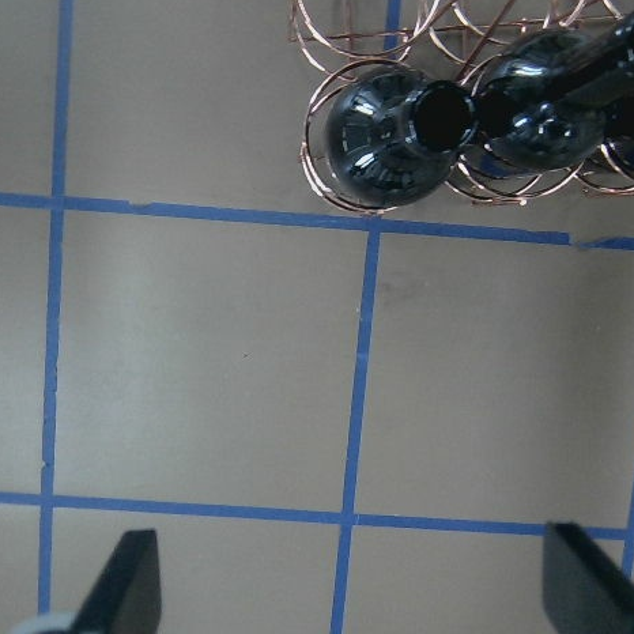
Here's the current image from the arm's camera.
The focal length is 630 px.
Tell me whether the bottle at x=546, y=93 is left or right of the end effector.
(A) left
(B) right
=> B
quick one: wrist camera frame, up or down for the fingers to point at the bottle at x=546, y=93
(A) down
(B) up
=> B
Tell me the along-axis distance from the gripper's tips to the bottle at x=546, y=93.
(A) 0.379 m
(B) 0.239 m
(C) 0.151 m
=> C
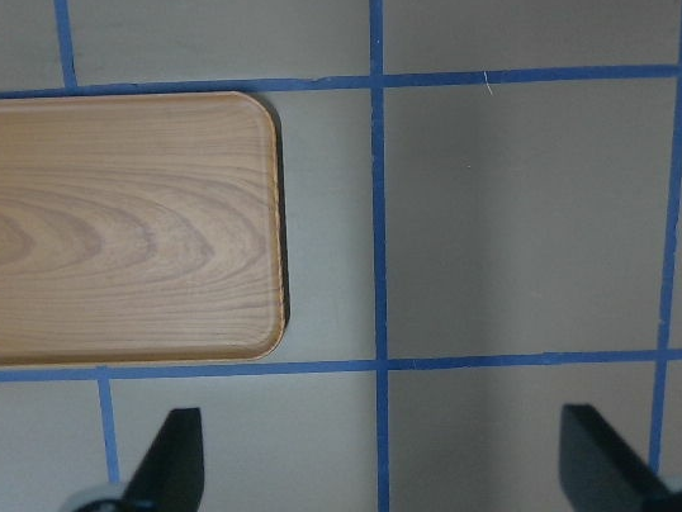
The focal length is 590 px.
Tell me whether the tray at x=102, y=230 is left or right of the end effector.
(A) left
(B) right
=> A
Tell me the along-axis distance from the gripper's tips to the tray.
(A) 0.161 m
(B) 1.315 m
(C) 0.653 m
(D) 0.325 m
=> D
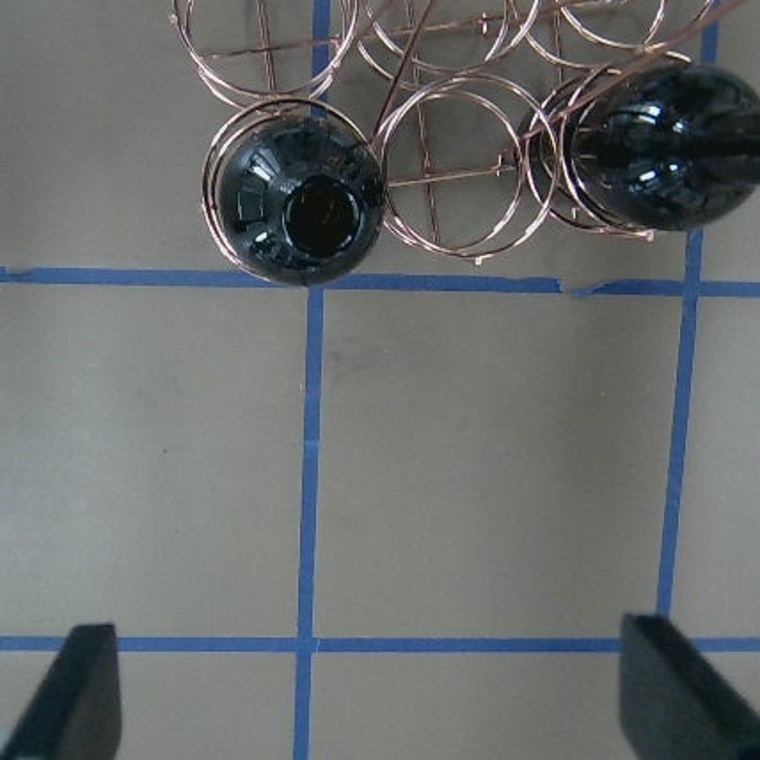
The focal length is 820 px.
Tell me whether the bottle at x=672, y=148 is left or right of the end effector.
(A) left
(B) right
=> B
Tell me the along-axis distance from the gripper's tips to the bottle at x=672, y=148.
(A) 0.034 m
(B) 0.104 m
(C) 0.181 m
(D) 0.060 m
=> C
